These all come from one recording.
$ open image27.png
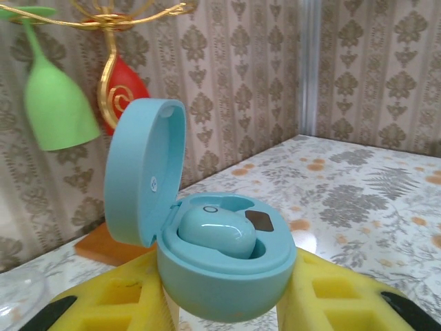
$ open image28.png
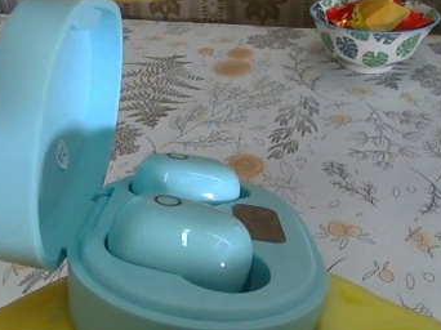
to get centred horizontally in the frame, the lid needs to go right.
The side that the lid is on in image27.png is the left.
